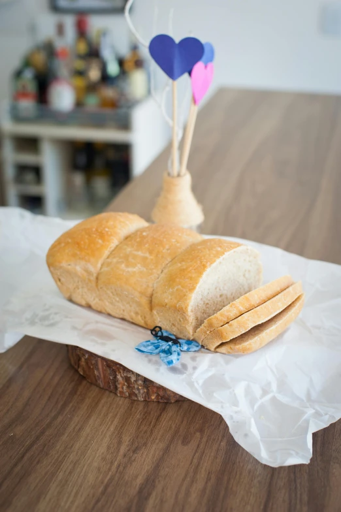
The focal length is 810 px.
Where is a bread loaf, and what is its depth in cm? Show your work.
Position in the image: (150, 272)
Edges: (46, 258), (258, 285)
Size in the image = √((258 - 46)² + (285 - 258)²) = 214 px
Real size ≈ 22.9 cm
Depth = focal length × real size / size in the image = 810 × 22.9 / 214 = 86.7 cm
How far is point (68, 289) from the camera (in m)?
0.908
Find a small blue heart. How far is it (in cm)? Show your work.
Position in the image: (176, 54)
Edges: (149, 51), (202, 57)
Size in the image = √((202 - 149)² + (57 - 51)²) = 53 px
Real size ≈ 6.0 cm
Depth = focal length × real size / size in the image = 810 × 6.0 / 53 = 91.7 cm
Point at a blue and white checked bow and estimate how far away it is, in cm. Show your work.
Position in the image: (166, 346)
Edges: (139, 343), (198, 349)
Size in the image = √((198 - 139)² + (349 - 343)²) = 59 px
Real size ≈ 6.0 cm
Depth = focal length × real size / size in the image = 810 × 6.0 / 59 = 82.4 cm
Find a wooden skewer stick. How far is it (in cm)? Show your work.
Position in the image: (174, 131)
Edges: (174, 176), (175, 80)
Size in the image = √((175 - 174)² + (176 - 80)²) = 96 px
Real size ≈ 11.5 cm
Depth = focal length × real size / size in the image = 810 × 11.5 / 96 = 97.0 cm
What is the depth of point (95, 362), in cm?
82.0
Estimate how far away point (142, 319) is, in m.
0.863
